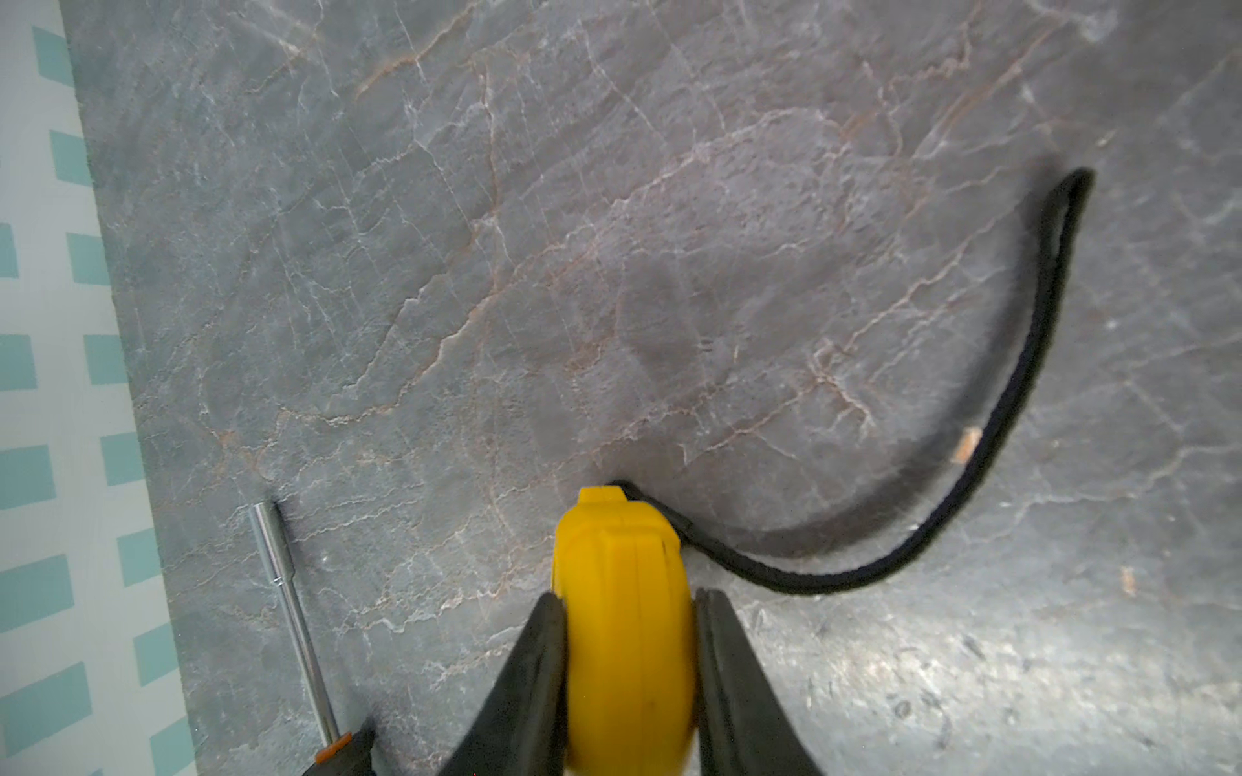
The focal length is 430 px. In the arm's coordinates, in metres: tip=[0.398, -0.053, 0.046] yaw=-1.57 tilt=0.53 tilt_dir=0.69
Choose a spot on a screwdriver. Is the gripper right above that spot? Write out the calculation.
Screwdriver: pixel (295, 617)
Where the gripper would land: (627, 622)
Offset right in the picture ≈ -0.166 m
Offset up in the picture ≈ -0.054 m
Picture right, in the arm's axes = (cos(yaw), sin(yaw)) = (cos(-1.57), sin(-1.57)) = (0.001, -1.000)
Picture up, in the arm's axes = (-sin(yaw), cos(yaw)) = (1.000, 0.001)
Move = offset right × picture right + offset up × picture up = -0.166 × (0.001, -1.000) + (-0.054) × (1.000, 0.001) = (-0.054, 0.166) m
Goal = tip + move = (0.398, -0.053) + (-0.054, 0.166) = (0.344, 0.113) m
Length of the move = √((-0.054)² + 0.166²) = 0.175 m
Lined up (within 0.02 m)? 0.175 ≥ 0.02, so no
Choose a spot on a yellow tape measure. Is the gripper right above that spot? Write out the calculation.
Yellow tape measure: pixel (617, 551)
Where the gripper would land: (627, 622)
Offset right in the picture ≈ 0.002 m
Offset up in the picture ≈ 0.020 m
Picture right, in the arm's axes = (cos(yaw), sin(yaw)) = (cos(-1.57), sin(-1.57)) = (0.001, -1.000)
Picture up, in the arm's axes = (-sin(yaw), cos(yaw)) = (1.000, 0.001)
Move = offset right × picture right + offset up × picture up = 0.002 × (0.001, -1.000) + 0.020 × (1.000, 0.001) = (0.020, -0.002) m
Goal = tip + move = (0.398, -0.053) + (0.020, -0.002) = (0.418, -0.055) m
Length of the move = √(0.020² + (-0.002)²) = 0.02010 m
Lined up (within 0.02 m)? 0.02010 ≥ 0.02, so no
